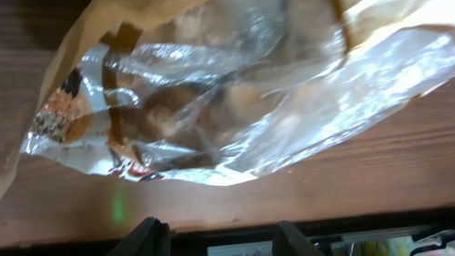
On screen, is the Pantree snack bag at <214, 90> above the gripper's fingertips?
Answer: Yes.
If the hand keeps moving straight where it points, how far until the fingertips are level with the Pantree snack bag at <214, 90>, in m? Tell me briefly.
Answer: Approx. 0.030m.
